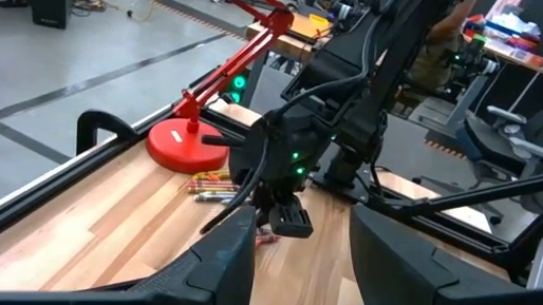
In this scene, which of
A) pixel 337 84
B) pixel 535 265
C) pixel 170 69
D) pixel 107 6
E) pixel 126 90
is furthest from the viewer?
pixel 107 6

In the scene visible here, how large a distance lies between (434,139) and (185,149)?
3139 millimetres

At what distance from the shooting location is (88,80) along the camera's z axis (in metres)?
2.59

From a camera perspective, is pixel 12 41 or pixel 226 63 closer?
pixel 226 63

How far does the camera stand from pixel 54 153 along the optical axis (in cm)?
182.1

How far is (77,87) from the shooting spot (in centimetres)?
247.8

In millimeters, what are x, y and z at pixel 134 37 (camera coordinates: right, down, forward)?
(-1435, -1206, 3623)

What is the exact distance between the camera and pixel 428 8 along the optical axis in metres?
0.49

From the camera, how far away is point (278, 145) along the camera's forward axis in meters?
0.36

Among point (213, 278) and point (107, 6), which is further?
point (107, 6)

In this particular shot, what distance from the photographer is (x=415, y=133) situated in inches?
63.39

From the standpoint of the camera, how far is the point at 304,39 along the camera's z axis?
175.4 centimetres

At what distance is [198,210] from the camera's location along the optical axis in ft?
1.73

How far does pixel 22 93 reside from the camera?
221.0cm

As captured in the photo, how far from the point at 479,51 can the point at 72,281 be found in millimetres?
1675

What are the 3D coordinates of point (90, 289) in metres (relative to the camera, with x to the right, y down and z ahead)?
(-0.201, 0.152, 0.373)

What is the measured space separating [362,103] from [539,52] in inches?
157.33

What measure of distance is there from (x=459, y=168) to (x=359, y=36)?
295.5cm

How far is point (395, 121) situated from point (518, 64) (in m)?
2.72

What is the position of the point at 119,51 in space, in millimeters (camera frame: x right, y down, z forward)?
(-1413, -944, 3215)

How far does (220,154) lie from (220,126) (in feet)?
0.45

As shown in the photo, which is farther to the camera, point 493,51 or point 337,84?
point 493,51

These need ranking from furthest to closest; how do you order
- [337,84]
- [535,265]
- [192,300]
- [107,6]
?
1. [107,6]
2. [535,265]
3. [337,84]
4. [192,300]
